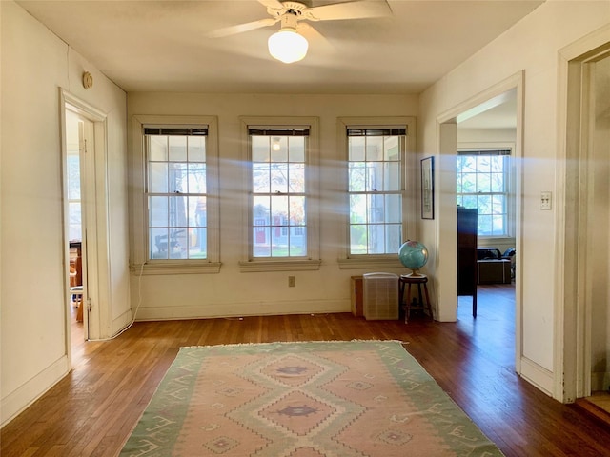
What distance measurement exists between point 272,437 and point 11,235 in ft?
6.65

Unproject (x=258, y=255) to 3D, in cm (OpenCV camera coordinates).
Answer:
(-57, 34, 481)

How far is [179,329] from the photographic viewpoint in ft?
13.8

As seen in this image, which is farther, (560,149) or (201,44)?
(201,44)

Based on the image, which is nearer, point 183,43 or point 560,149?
point 560,149

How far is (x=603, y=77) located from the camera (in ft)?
8.65

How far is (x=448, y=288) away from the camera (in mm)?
4422

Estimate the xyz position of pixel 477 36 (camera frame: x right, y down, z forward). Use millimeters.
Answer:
(1414, -1578, 3195)

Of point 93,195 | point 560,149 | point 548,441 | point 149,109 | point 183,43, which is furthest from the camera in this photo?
point 149,109

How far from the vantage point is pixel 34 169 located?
2.72m

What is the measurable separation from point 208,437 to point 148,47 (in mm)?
3037

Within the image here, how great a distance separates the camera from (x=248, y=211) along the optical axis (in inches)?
187

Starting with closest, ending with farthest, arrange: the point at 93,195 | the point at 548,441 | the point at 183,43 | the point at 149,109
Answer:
1. the point at 548,441
2. the point at 183,43
3. the point at 93,195
4. the point at 149,109

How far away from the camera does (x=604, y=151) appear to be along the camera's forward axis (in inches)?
101

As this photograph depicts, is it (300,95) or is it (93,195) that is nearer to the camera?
(93,195)

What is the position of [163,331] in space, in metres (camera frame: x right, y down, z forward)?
(-1.51, 1.11, 4.16)

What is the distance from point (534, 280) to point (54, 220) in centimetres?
359

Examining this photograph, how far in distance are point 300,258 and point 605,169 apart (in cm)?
316

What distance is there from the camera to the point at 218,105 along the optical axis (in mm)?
4664

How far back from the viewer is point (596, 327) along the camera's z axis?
267 cm

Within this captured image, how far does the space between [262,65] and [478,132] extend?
479 cm

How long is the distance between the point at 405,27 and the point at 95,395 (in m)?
3.52

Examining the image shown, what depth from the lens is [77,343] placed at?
12.5 ft
